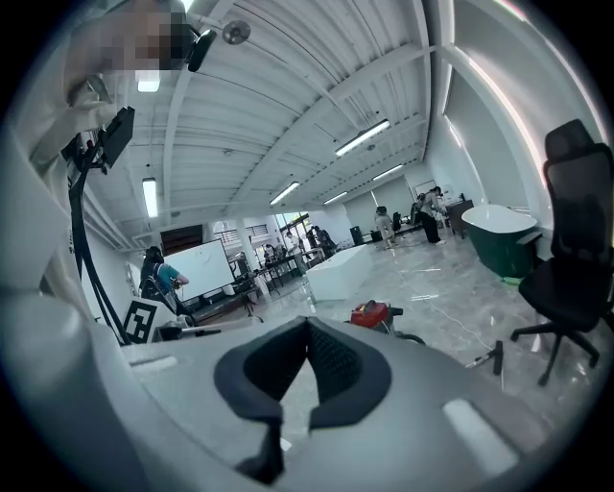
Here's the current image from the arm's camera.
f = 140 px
the surface at x=332, y=178 depth: 465 cm
the surface at x=283, y=137 depth: 213 cm
the surface at x=358, y=216 depth from viewpoint: 514 cm
